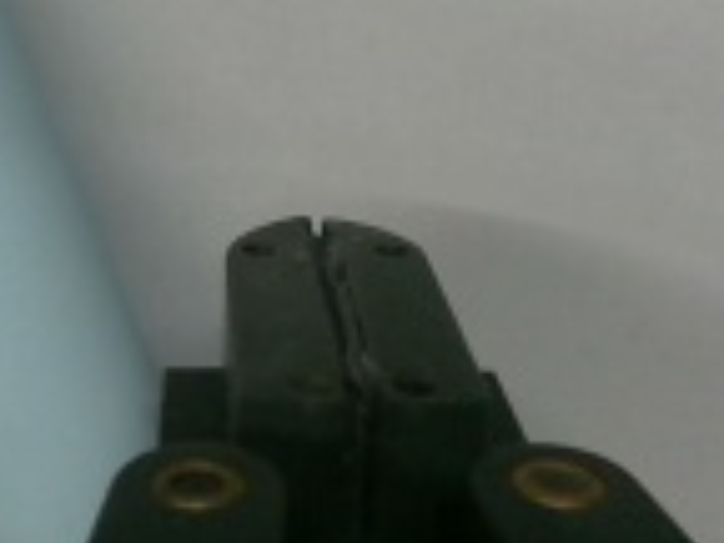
Measured from the camera, the farther of the spot at pixel (17,540) and the spot at pixel (641,113) is the spot at pixel (641,113).
Between the spot at pixel (82,419) and the spot at pixel (555,123), the more distant from the lens is the spot at pixel (555,123).
Judging by eye, the spot at pixel (72,369) is 91 mm from the camera.
The camera is separated from the spot at pixel (630,223) by 131 mm.
